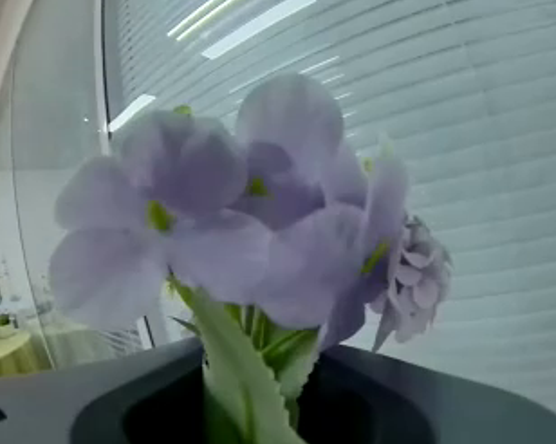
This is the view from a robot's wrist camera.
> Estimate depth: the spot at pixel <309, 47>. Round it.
0.26m
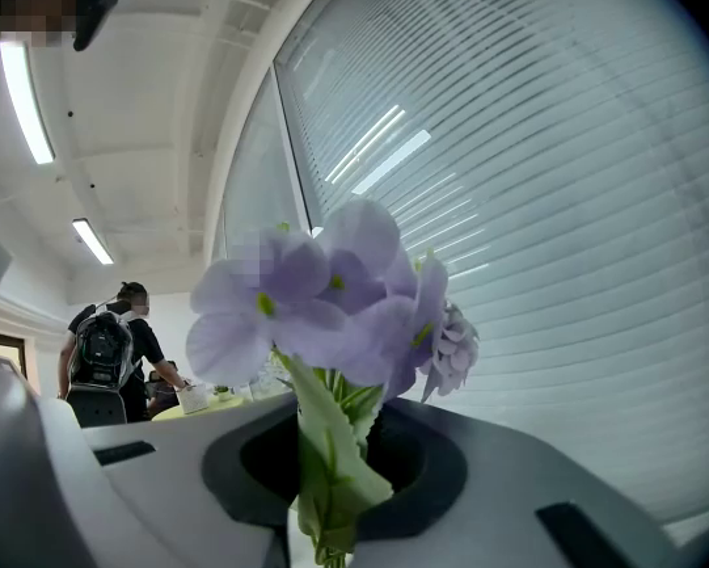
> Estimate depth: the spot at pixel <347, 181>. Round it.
0.37m
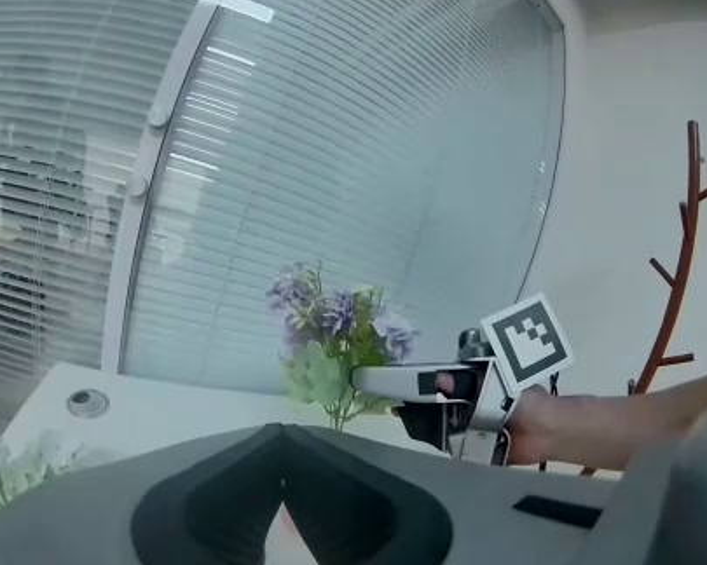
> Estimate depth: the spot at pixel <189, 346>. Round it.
0.40m
